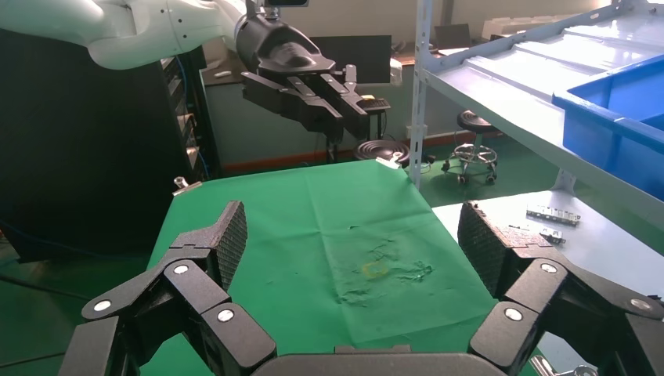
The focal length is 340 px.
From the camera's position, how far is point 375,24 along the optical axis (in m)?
2.425

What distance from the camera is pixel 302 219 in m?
0.761

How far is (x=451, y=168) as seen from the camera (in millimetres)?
2592

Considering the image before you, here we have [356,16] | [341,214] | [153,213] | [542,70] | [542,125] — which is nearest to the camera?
[542,125]

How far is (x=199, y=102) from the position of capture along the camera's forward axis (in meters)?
2.042

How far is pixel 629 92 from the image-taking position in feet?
1.293

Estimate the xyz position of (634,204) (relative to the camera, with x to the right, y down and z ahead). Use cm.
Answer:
(28.1, 1.2, 31.7)

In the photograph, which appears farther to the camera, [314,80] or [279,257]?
[279,257]

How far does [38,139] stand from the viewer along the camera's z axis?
154.4cm

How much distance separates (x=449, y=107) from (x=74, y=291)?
279.4 centimetres

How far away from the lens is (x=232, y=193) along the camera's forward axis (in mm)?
869

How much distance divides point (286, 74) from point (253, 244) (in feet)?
1.503

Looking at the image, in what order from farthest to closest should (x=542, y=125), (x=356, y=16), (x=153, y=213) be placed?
(x=356, y=16) > (x=153, y=213) > (x=542, y=125)

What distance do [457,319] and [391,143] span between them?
4.928 ft

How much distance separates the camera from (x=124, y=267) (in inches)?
73.71

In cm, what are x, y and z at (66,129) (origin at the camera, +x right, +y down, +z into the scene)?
(-123.1, -28.4, 155.3)

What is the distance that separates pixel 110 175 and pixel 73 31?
4.674ft

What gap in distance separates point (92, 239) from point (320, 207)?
1.665m

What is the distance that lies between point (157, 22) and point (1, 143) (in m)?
1.582

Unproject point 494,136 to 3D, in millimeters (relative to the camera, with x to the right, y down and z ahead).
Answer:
(1440, -493, 3057)

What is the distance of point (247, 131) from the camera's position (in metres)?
2.411

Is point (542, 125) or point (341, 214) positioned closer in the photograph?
point (542, 125)

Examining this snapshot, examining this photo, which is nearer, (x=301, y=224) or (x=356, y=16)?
(x=301, y=224)
